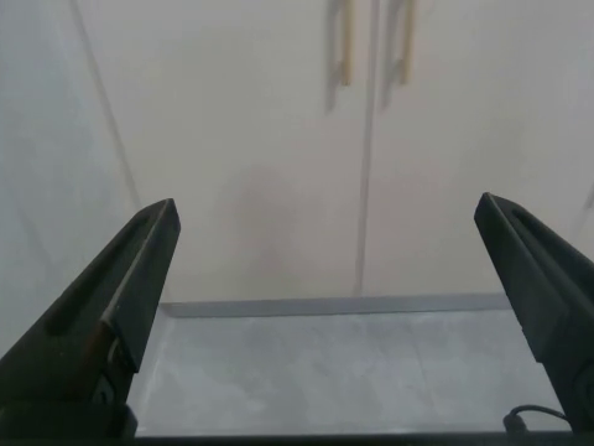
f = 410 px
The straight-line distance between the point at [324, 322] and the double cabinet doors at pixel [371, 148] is 437 mm.
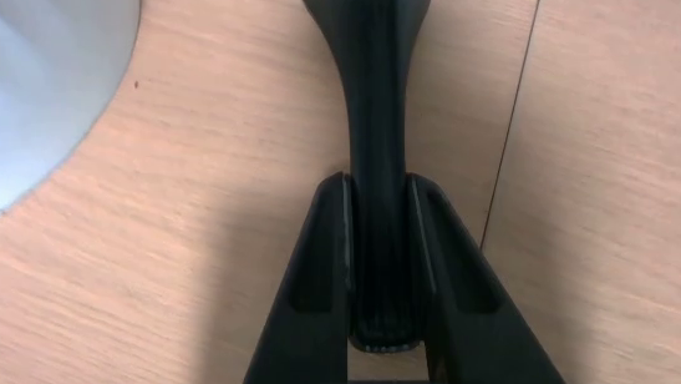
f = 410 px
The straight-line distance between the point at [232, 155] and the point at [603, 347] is 135 mm.
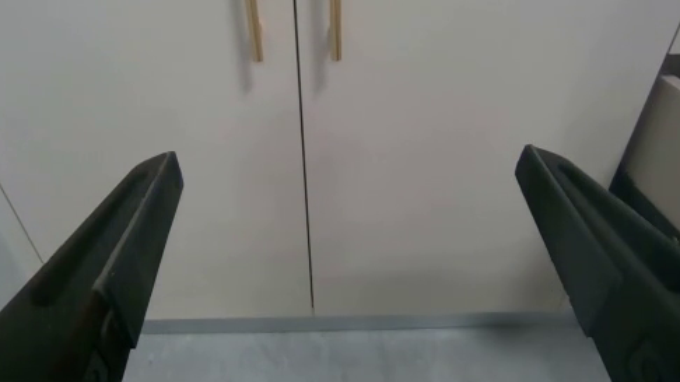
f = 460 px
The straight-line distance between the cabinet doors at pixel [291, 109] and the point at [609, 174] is 413 mm.
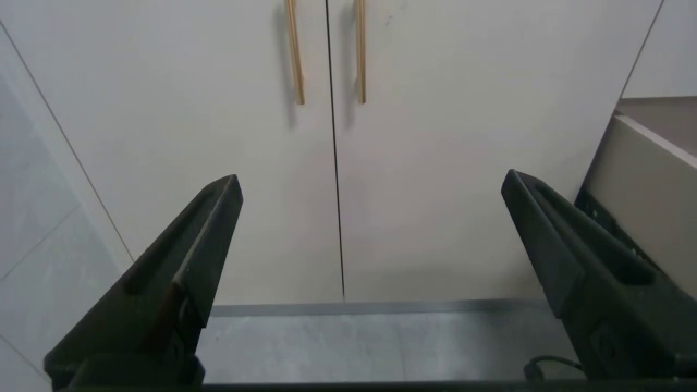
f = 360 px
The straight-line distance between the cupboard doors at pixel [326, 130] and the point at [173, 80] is 211 mm.
